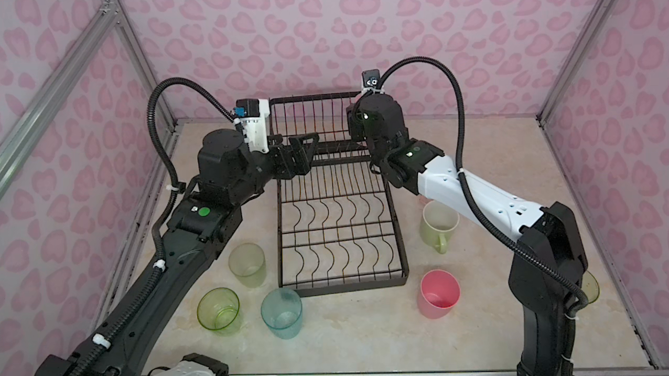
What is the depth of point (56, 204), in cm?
79.5
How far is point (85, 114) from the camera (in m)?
0.880
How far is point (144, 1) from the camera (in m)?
0.965
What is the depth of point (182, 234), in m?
0.519
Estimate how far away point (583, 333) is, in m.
0.828
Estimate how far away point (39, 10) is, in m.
0.749
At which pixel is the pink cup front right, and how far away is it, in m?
(439, 291), 0.859 m
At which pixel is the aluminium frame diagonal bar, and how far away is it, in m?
(104, 21), 0.886 m
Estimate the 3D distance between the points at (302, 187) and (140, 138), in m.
0.490
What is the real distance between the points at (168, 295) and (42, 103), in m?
0.492
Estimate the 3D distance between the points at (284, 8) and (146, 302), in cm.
76.2
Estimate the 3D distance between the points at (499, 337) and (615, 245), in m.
0.409
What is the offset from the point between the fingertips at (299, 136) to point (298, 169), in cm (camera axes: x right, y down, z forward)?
0.6, 5.9, -7.5
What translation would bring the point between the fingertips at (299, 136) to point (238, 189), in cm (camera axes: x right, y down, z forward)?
-7.8, 8.7, -14.5
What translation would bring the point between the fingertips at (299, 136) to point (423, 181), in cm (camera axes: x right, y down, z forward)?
20.8, 7.6, -12.9
